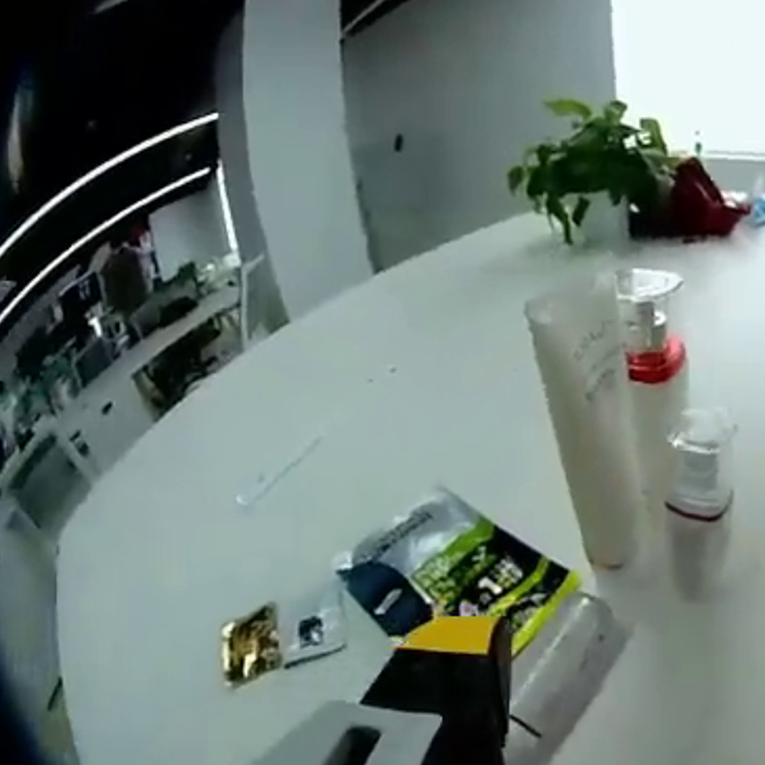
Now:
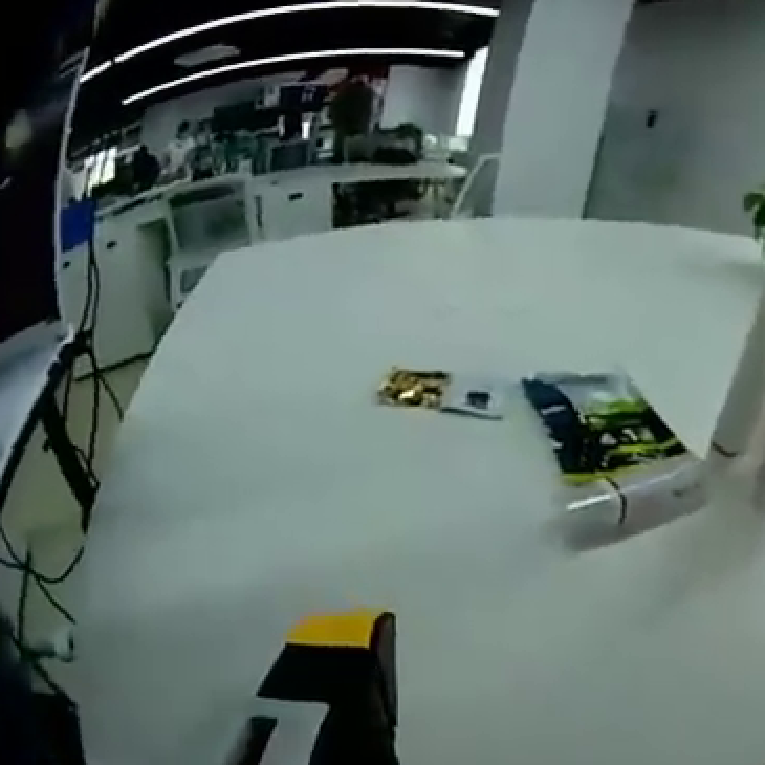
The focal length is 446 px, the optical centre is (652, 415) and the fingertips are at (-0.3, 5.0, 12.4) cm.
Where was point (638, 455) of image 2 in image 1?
[513, 613]
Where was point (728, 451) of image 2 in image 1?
[615, 563]
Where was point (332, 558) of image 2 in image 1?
out of view
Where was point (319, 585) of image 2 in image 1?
out of view
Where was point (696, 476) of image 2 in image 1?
[595, 624]
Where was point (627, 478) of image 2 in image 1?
[515, 674]
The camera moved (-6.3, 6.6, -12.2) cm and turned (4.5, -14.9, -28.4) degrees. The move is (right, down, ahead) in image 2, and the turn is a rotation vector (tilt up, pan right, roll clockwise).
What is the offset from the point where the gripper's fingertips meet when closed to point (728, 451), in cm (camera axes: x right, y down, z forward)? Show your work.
Match in image 1: (615, 563)
Lens distortion: small
Corrected for the turn = (615, 563) rotated by (-4.5, 14.9, 28.4) degrees = (651, 592)
Shift in y = 592 - 451 = 141 px
Pixels from centre = 592 - 415 = 177 px
Depth = (focal length * move down - pixels from centre * move ahead) / shift = (446 * 6.6 - 177 * (-12.2)) / 141 = (2943.6 - (-2159.4)) / 141 = 5103 / 141 = 36.2 cm
Right of the camera = (x - centre x) * depth / focal length = (728 - 652) * 36.2 / 446 = 6.2 cm
Down from the camera = (y - centre y) * depth / focal length = (451 - 415) * 36.2 / 446 = 2.9 cm
Offset = (right, down, depth) - fingertips = (6.2, 2.9, 36.2) - (-0.3, 5.0, 12.4) = (6.5, -2.1, 23.8) cm
If I closed now, would that point be between the fingertips? no
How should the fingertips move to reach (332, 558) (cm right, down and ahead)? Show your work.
Match in image 1: out of view, so can't triangulate
Depth by eye ≈ 21.7 cm
Right of the camera ≈ -20.3 cm
Down from the camera ≈ 9.1 cm
Offset = (right, down, depth) - fingertips = (-20.3, 9.1, 21.7) - (-0.3, 5.0, 12.4) = (-20.0, 4.1, 9.3) cm
If I closed now, would that point be between the fingertips? no
